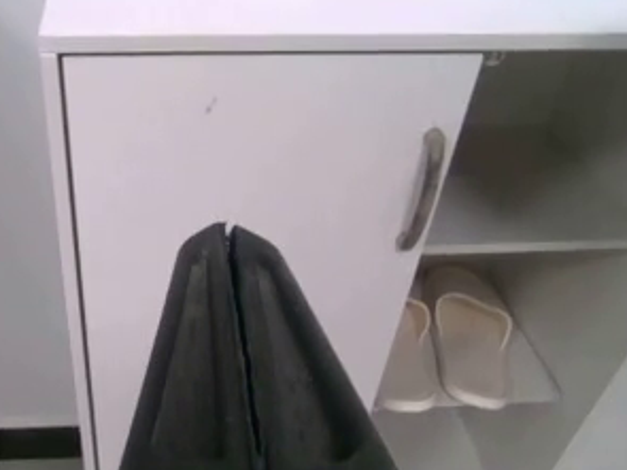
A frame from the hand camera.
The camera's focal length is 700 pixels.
distance camera to the point at 105,118 - 355 millimetres
the point at 534,209-the point at 86,288 closer to camera - the point at 86,288
viewer distance to the point at 619,288 - 619 millimetres
sensor-to-point at 415,447 distance - 828 millimetres
lens-to-point at 77,92 distance - 343 millimetres
